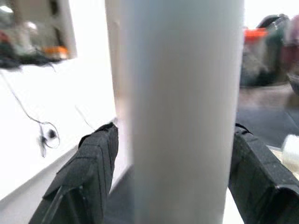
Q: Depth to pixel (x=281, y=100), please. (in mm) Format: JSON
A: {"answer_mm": 848}
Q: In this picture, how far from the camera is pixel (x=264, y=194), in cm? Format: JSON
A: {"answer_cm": 6.2}
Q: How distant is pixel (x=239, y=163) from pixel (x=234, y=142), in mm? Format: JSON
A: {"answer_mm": 8}
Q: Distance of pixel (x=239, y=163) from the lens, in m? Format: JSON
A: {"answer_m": 0.074}
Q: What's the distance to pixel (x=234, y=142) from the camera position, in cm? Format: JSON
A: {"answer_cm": 7.6}
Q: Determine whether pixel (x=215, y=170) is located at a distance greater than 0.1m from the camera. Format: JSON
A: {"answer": false}
